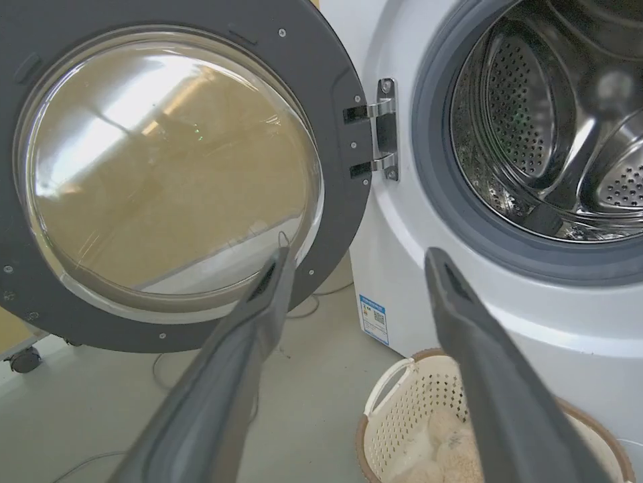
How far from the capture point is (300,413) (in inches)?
24.89

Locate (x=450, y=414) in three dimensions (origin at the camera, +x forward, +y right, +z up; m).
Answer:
(0.524, 0.215, -0.289)

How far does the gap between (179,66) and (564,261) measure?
451 millimetres

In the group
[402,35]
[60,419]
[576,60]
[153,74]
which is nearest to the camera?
[153,74]

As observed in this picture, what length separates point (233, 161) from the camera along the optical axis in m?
0.332

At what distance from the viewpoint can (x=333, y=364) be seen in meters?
0.716

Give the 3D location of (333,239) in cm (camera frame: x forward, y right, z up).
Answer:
(47.0, 1.9, 0.2)

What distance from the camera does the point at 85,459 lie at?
62.0 cm

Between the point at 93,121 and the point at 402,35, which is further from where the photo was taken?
the point at 402,35

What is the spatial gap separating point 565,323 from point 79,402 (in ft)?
3.080

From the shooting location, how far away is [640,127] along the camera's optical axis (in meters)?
0.494

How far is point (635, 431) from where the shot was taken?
343 mm

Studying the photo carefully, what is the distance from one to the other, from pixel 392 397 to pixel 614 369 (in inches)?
11.19

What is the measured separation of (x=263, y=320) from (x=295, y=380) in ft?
2.212

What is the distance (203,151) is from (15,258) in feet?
0.705

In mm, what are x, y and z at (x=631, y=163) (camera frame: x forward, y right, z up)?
(522, 556, 141)

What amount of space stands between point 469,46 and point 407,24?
0.254 feet

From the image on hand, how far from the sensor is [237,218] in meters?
0.355

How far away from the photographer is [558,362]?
386 mm

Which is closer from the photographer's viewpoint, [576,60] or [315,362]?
[576,60]

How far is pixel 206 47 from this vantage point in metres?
0.307

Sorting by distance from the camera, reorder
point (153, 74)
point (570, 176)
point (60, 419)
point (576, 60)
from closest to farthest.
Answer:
point (153, 74) < point (576, 60) < point (570, 176) < point (60, 419)

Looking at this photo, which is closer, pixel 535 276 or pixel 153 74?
pixel 153 74
